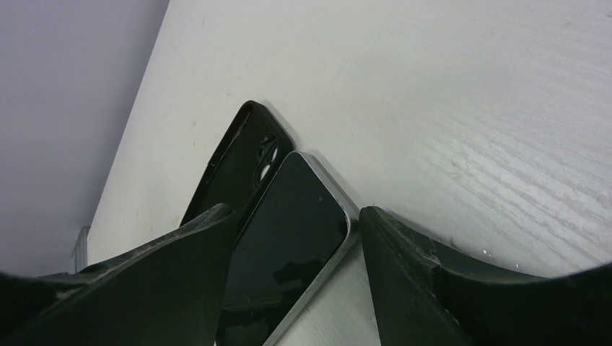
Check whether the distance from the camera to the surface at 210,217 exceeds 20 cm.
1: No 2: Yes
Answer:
1: No
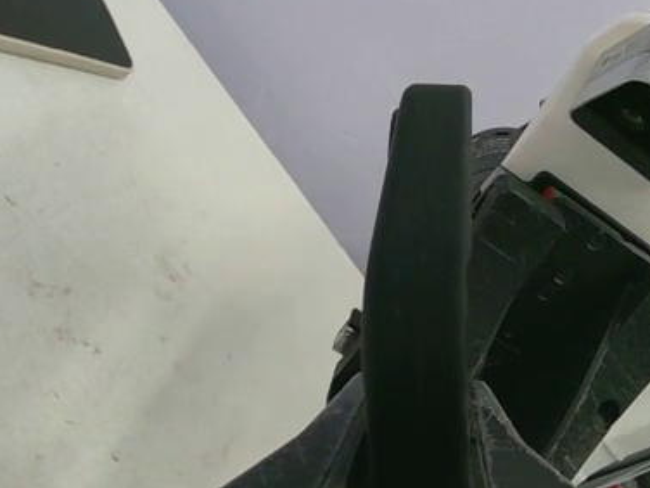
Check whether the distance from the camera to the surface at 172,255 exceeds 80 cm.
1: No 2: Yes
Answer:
1: No
